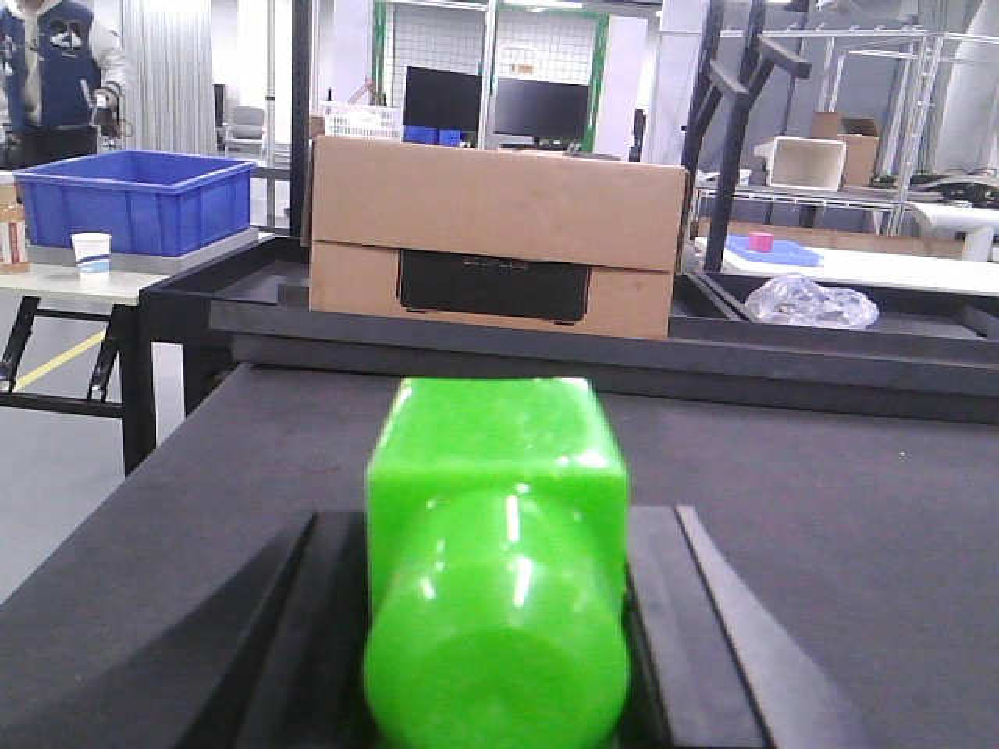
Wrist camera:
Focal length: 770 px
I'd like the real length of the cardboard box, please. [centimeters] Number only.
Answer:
44
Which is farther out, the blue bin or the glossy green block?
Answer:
blue bin
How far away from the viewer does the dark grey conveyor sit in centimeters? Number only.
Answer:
75
